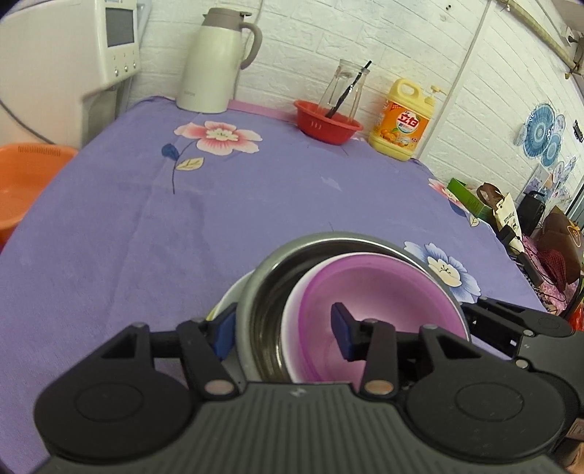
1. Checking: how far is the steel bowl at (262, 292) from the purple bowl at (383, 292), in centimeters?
approx. 7.6 centimeters
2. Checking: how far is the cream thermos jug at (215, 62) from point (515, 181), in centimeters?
approx. 144.1 centimeters
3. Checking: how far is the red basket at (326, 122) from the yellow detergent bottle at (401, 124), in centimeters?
approx. 25.6 centimeters
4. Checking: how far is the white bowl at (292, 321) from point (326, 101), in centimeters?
approx. 59.9 centimeters
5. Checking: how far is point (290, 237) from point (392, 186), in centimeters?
approx. 33.2 centimeters
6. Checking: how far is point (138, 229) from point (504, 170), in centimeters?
approx. 141.9 centimeters
